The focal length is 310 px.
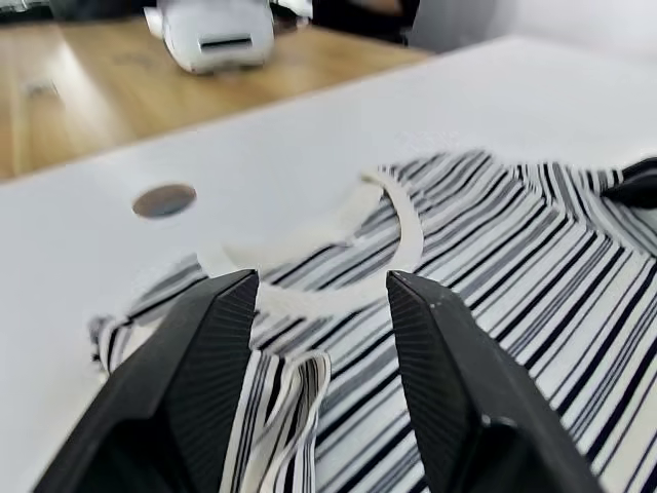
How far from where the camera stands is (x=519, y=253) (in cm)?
21.5

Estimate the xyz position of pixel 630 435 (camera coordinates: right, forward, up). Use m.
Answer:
(0.133, 0.135, -0.076)

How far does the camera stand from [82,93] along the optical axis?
45.5 centimetres

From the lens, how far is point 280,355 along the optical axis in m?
0.161

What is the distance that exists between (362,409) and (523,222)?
18.9 centimetres

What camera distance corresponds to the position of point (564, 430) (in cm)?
4.9

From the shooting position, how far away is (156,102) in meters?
0.427

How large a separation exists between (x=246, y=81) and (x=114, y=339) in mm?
453

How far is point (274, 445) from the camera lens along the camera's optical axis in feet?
0.430

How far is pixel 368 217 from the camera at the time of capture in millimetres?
243

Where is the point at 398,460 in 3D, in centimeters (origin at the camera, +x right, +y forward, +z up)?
(2.8, 13.0, -8.2)

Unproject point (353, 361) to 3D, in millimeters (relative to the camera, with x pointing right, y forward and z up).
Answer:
(12, 161, -50)

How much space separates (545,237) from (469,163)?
4.09 inches

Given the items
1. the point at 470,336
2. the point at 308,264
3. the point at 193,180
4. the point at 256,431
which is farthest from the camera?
the point at 193,180

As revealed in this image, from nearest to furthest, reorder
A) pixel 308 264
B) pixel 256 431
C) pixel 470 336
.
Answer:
pixel 470 336
pixel 256 431
pixel 308 264

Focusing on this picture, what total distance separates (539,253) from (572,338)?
0.067m

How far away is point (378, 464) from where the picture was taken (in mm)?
130

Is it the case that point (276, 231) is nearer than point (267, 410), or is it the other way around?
point (267, 410)

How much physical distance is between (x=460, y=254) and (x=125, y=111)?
452 millimetres

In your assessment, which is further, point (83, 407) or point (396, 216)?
point (396, 216)

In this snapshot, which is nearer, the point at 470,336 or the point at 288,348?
the point at 470,336

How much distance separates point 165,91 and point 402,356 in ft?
1.744

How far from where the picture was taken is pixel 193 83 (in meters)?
0.479
